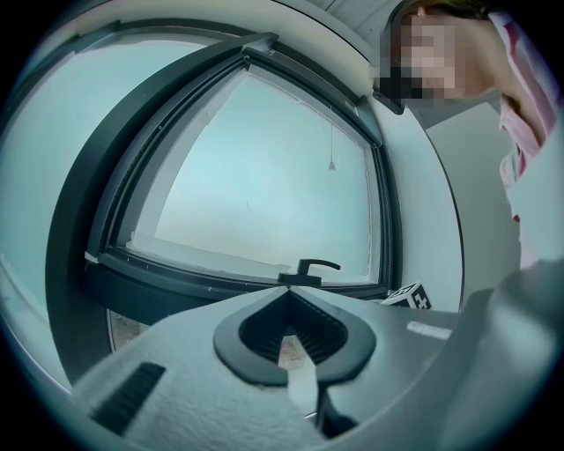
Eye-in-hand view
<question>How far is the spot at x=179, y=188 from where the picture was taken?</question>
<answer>I'd estimate 238mm.</answer>
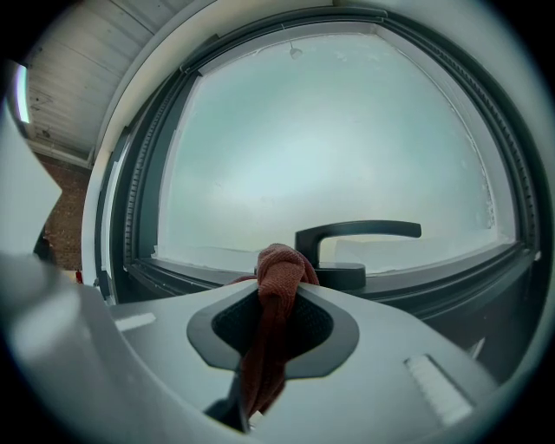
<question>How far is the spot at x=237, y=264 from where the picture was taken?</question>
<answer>I'd estimate 187mm.</answer>
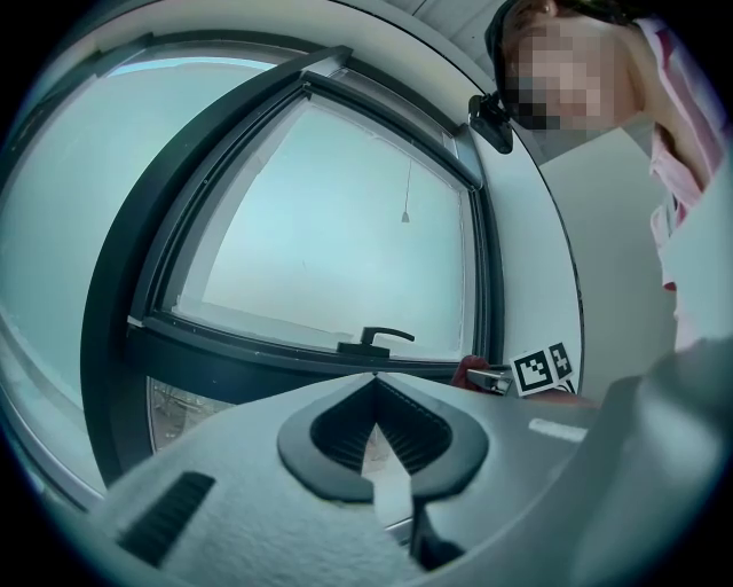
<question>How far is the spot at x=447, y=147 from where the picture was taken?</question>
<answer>I'd estimate 849mm.</answer>
